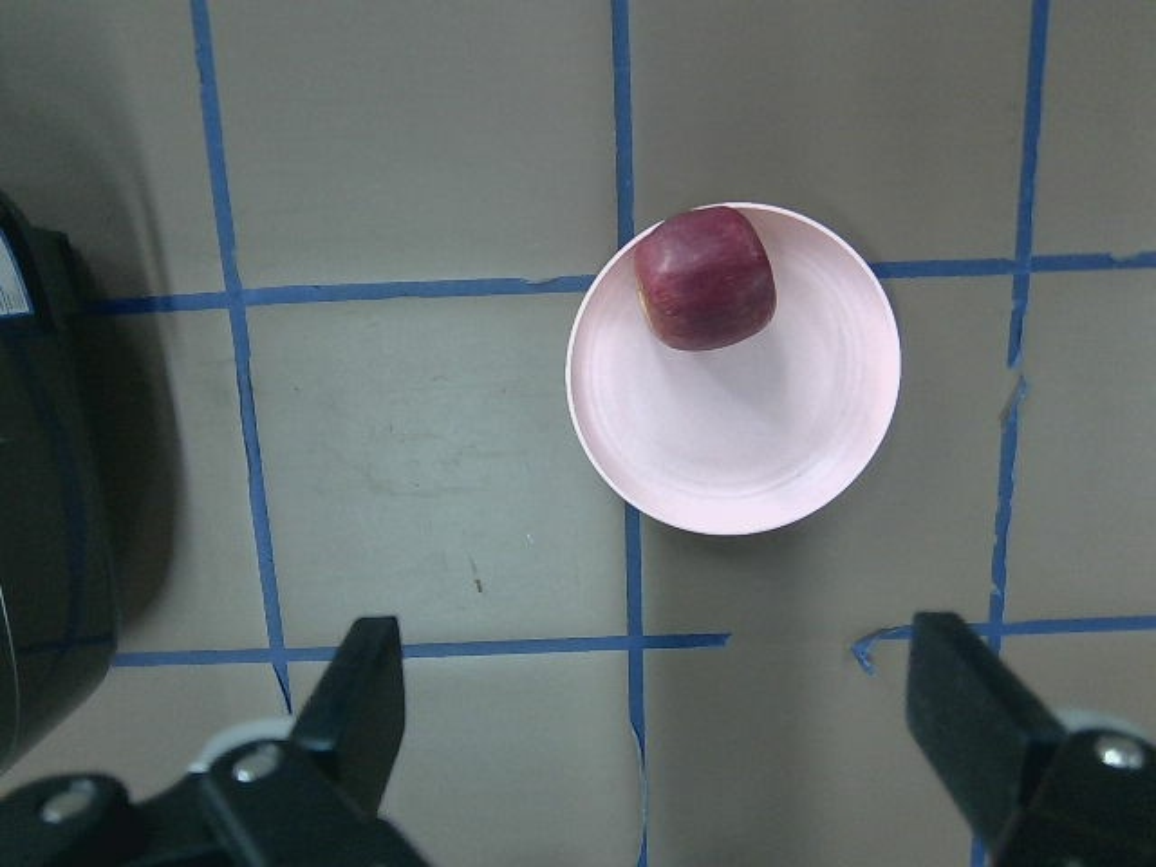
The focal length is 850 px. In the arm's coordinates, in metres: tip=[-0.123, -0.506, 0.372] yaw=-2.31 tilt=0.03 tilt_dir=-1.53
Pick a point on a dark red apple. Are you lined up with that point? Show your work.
Dark red apple: pixel (705, 275)
Spot straight below the gripper: (613, 382)
Error right in the picture ≈ 0.047 m
Error up in the picture ≈ 0.064 m
Picture right, in the arm's axes = (cos(yaw), sin(yaw)) = (cos(-2.31), sin(-2.31)) = (-0.674, -0.739)
Picture up, in the arm's axes = (-sin(yaw), cos(yaw)) = (0.739, -0.674)
Move = error right * picture right + error up * picture up = 0.047 * (-0.674, -0.739) + 0.064 * (0.739, -0.674) = (0.016, -0.078) m
New position = tip + move = (-0.123, -0.506) + (0.016, -0.078) = (-0.107, -0.584) m
Length of the move = sqrt(0.016^2 + (-0.078)^2) = 0.080 m
Lined up (within 0.02 m)? 0.080 >= 0.02, so no
